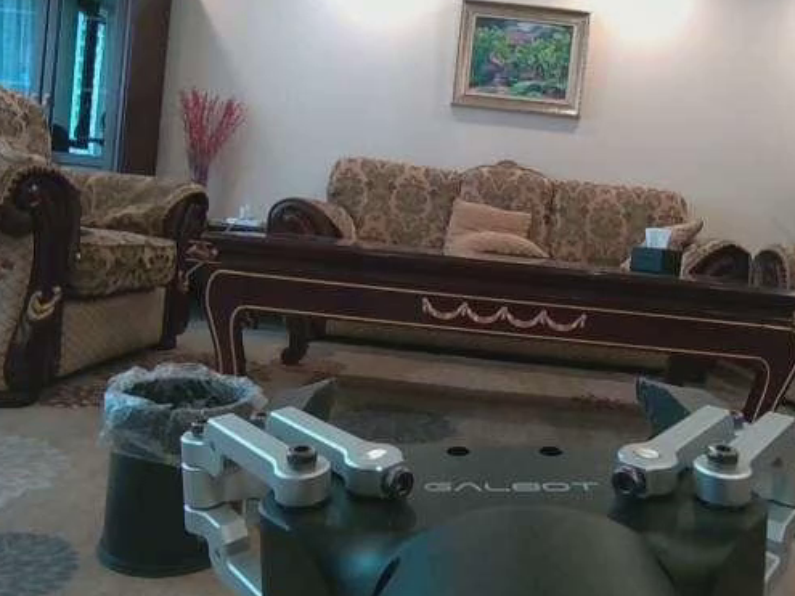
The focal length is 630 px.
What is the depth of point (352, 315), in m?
1.749
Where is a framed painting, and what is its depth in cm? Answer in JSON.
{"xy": [521, 53], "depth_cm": 385.6}
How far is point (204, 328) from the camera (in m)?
2.909
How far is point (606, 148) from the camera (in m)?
3.854
